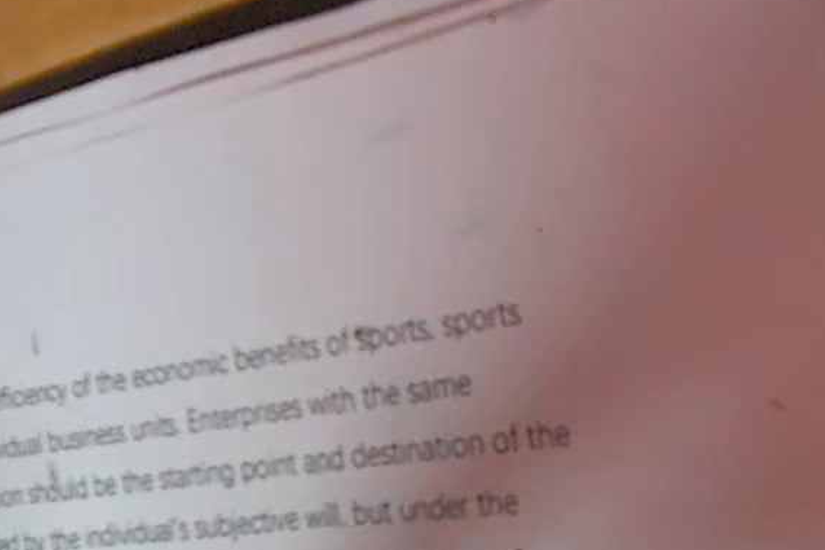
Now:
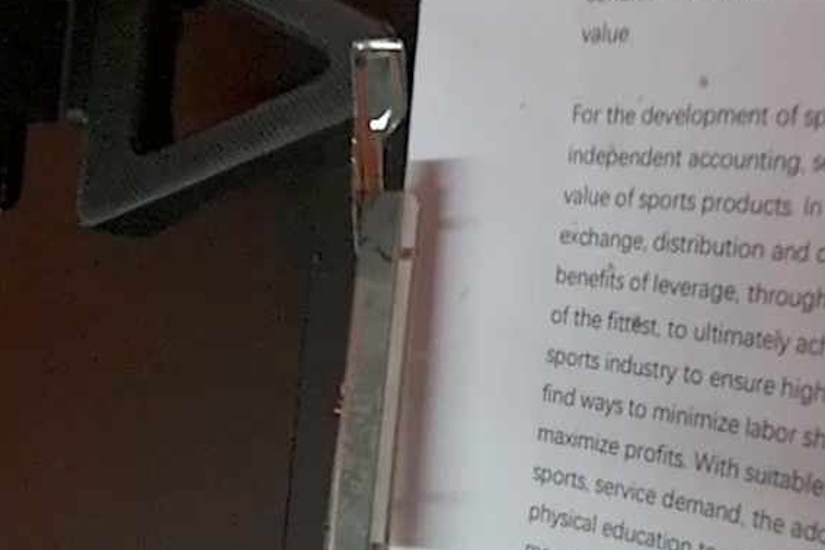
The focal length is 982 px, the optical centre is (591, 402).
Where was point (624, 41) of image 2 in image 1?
out of view
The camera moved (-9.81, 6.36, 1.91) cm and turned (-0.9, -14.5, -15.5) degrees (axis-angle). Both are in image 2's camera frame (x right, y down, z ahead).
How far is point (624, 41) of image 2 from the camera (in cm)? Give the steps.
Match in image 1: out of view, so can't triangulate
Depth by eye ≈ 16.8 cm
